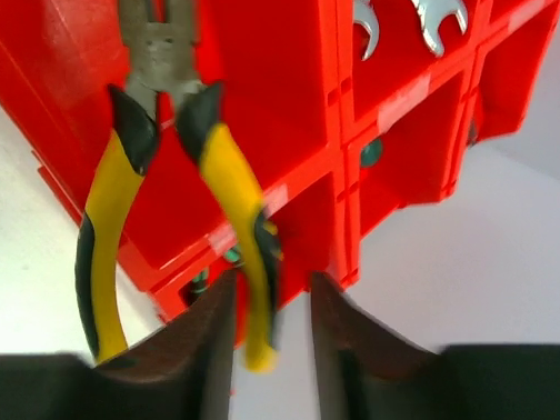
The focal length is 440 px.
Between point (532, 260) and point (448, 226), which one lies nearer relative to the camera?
point (532, 260)

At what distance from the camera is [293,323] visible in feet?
1.417

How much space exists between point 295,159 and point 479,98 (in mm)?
269

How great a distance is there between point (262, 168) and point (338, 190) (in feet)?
0.185

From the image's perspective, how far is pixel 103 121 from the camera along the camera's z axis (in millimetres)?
206

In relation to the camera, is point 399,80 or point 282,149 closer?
point 282,149

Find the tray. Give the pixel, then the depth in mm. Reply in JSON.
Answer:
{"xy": [272, 75], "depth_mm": 211}

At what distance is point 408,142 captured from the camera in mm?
355

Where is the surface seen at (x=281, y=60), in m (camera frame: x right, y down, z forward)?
(0.001, -0.069, 0.201)

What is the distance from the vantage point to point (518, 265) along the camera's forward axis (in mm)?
447

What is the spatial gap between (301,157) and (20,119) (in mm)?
125

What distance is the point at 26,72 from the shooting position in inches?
4.21

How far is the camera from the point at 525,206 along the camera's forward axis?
490mm

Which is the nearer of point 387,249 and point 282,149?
point 282,149

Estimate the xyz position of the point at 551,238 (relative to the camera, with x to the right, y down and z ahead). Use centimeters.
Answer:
(28.8, 3.0, 46.1)

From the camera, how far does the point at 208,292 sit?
0.394 feet

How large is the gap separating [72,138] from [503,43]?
0.367m

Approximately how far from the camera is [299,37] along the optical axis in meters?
0.185
